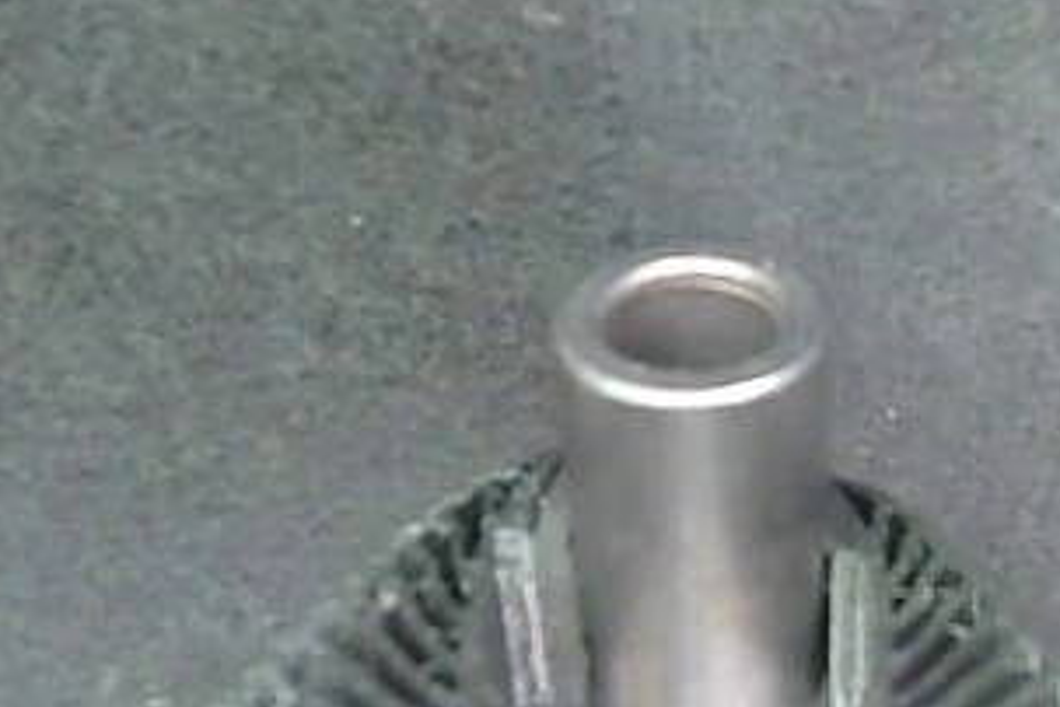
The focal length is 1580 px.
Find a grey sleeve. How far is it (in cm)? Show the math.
Position in the image: (690, 477)
Edges: (570, 530), (841, 498)
Span in the image = sqrt((841 - 570)**2 + (530 - 498)**2) = 273 px
True span ~ 2.0 cm
Distance = focal length * true span / span in the image = 1580 * 2.0 / 273 = 11.6 cm
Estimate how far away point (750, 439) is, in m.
0.105
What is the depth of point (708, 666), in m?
0.113
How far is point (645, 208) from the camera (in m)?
0.139
